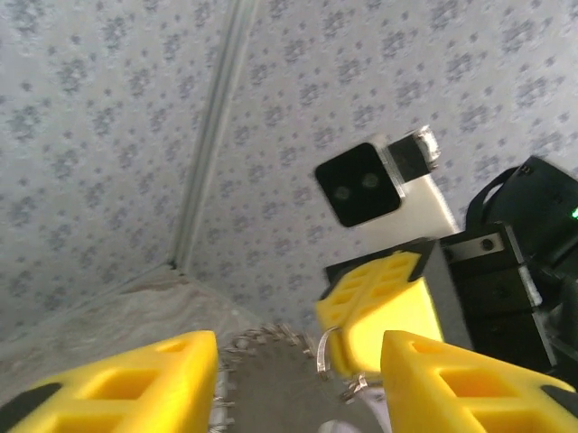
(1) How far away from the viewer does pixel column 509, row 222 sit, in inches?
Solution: 8.7 inches
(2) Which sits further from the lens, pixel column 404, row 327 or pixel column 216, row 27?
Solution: pixel column 216, row 27
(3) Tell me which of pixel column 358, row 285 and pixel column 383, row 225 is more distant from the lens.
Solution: pixel column 383, row 225
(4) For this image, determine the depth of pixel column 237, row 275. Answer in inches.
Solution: 34.4 inches
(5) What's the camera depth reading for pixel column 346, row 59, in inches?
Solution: 25.4 inches
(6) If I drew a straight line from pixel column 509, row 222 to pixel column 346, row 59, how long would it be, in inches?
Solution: 20.3 inches
